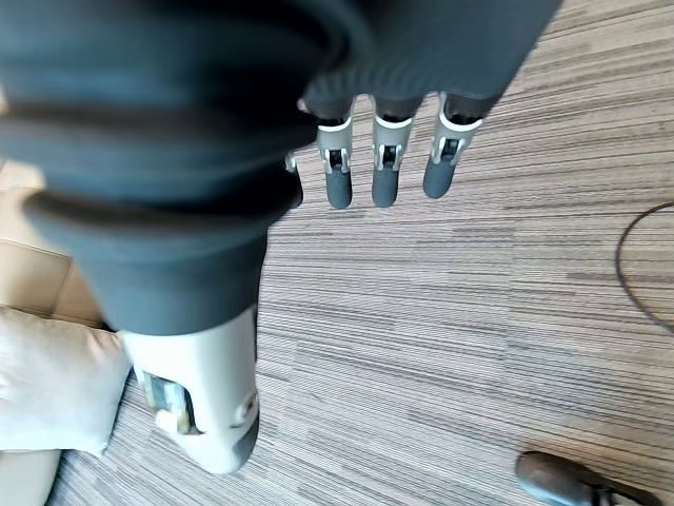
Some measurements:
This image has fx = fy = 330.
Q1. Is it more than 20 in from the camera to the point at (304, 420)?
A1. yes

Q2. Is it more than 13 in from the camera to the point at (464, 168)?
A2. yes

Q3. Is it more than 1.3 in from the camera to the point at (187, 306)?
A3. yes

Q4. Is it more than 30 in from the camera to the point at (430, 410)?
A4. no

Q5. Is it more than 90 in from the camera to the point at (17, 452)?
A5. no

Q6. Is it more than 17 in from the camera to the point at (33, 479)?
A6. yes

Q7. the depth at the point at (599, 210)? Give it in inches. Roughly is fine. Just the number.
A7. 21

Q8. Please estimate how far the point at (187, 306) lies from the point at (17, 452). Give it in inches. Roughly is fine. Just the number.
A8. 56

